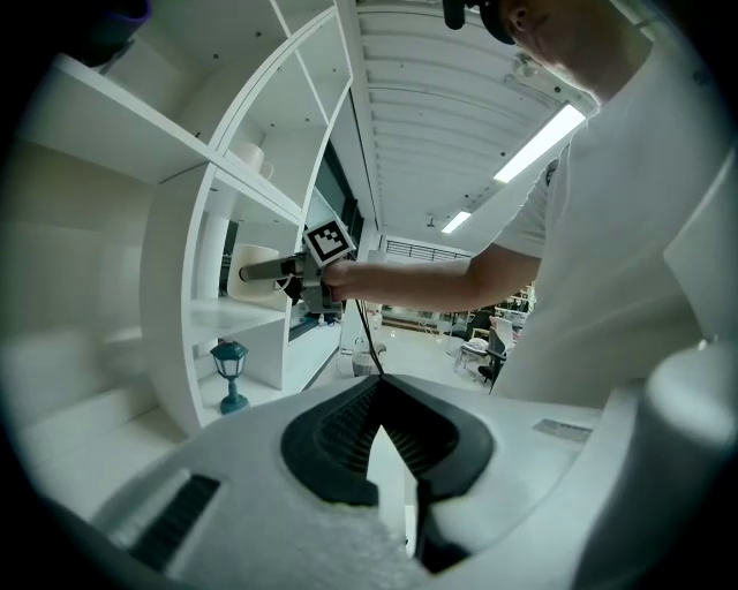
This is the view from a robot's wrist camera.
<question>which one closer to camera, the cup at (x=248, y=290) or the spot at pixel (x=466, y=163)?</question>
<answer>Should be the cup at (x=248, y=290).</answer>
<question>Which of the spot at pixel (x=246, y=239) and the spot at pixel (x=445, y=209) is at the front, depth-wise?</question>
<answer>The spot at pixel (x=246, y=239) is the nearer one.</answer>
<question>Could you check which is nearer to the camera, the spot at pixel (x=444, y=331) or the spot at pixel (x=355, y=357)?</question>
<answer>The spot at pixel (x=355, y=357), I think.</answer>
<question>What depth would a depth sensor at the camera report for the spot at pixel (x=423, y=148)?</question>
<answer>Approximately 1.78m.</answer>
